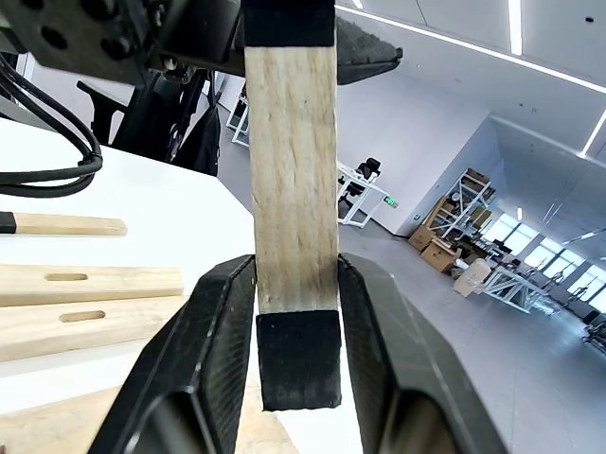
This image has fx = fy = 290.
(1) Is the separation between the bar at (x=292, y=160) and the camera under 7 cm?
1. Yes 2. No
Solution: 2
